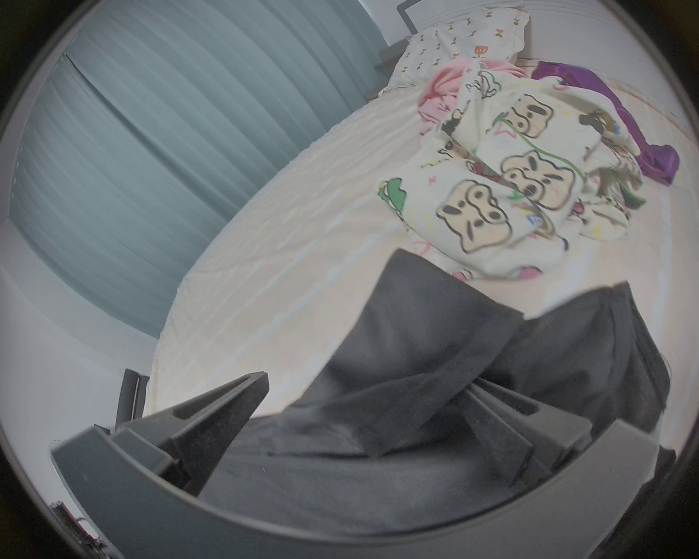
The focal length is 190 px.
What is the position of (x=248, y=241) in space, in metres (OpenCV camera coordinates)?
(-0.259, -0.098, 0.447)

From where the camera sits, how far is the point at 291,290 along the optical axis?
0.750ft

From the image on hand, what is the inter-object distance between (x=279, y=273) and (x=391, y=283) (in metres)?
0.182

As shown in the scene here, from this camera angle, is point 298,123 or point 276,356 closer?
point 276,356

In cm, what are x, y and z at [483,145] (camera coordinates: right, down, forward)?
(10.0, -10.0, 10.3)

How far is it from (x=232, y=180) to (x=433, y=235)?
136.5 cm

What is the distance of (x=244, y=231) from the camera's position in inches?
21.04

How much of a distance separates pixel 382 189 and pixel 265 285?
8.36 inches

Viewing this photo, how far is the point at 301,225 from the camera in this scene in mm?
311

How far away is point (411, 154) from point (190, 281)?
1.036m

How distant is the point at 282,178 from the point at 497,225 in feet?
2.483

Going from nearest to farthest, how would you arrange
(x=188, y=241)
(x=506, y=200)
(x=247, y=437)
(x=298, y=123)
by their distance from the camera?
(x=506, y=200) → (x=247, y=437) → (x=298, y=123) → (x=188, y=241)

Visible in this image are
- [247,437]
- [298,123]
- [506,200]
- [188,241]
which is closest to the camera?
[506,200]

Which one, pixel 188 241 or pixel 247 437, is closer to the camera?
pixel 247 437

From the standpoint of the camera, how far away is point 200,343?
0.321m

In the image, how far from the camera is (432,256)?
137 millimetres

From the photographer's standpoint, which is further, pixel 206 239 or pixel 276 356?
pixel 206 239

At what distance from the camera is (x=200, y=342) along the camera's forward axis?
0.324 metres

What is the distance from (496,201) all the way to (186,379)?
1.755ft

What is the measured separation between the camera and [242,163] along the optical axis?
3.236 feet

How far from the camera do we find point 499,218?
8.9cm

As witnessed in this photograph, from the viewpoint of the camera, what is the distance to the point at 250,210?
0.663m

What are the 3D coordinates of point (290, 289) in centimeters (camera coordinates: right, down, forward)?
(-7.4, 1.2, 23.0)
